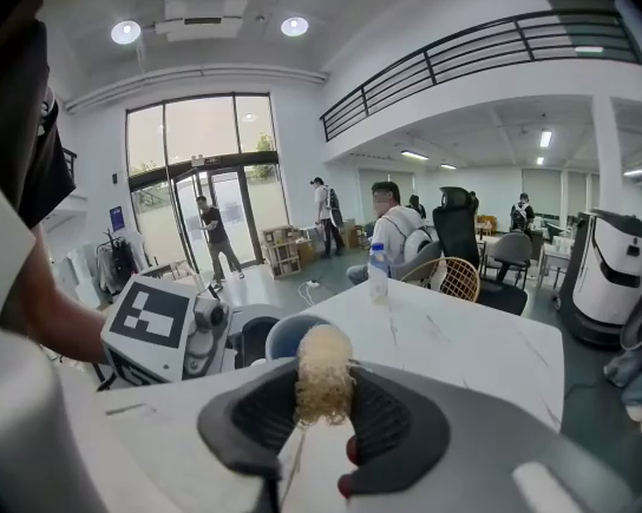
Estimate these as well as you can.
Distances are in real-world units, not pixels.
how far is it the point at (322, 260) to the point at (244, 205)
Reply in plain English. -> Straight line: 7.5 feet.
In this picture, how far from the camera is the point at (346, 153)? Reply in plain English. -> About 13.3 feet.
What is the depth value of the point at (249, 251)? Reply in plain English. -> Roughly 14.0 feet.
Is the point at (322, 260) more remote from the camera than the point at (480, 323)? -> Yes.
How far away does the point at (240, 155) sit from the point where this was shot? Reply in plain English. -> The depth is 12.6 feet.
